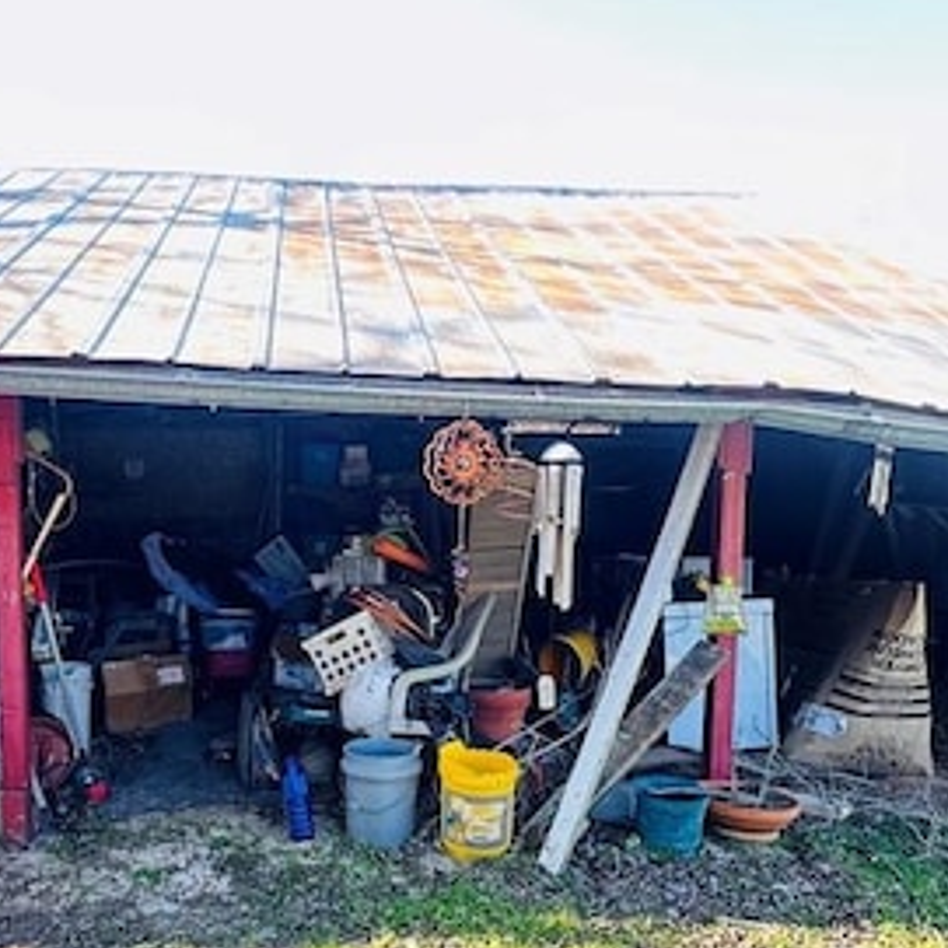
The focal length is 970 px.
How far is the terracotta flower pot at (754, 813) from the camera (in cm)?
444.5
